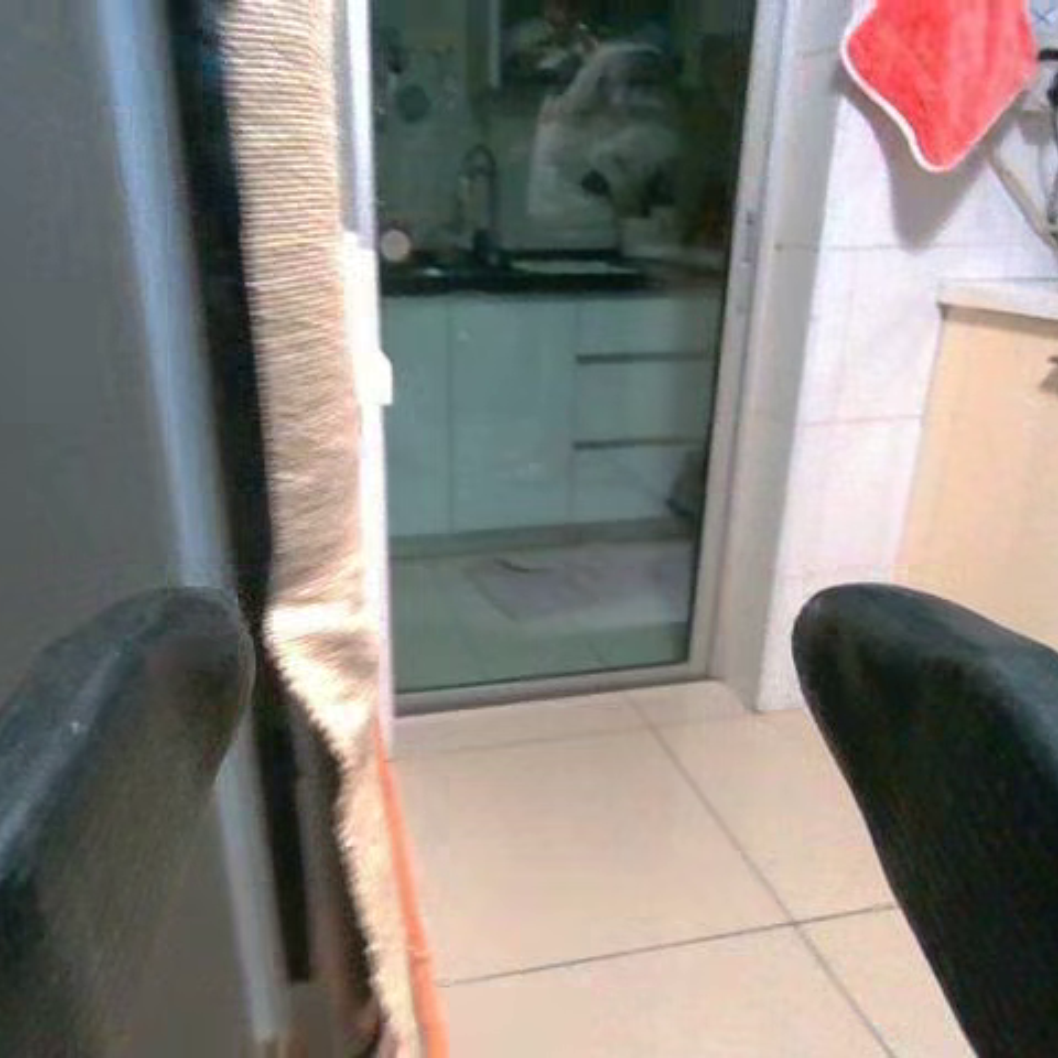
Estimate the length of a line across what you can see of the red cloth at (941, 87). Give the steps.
True size ≈ 23.0 cm
Endpoints: (856, 87), (1032, 87)
Size in pixels = 1032 - 856 = 176 px
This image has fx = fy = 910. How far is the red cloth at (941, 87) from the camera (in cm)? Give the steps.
Distance = focal length · true size / size in pixels = 910 · 23.0 / 176 = 118.9 cm
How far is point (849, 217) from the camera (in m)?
1.249
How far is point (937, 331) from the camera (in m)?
1.330
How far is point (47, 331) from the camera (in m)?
0.195
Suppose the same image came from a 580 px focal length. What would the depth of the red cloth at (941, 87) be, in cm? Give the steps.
Distance = focal length · true size / size in pixels = 580 · 23.0 / 176 = 75.8 cm
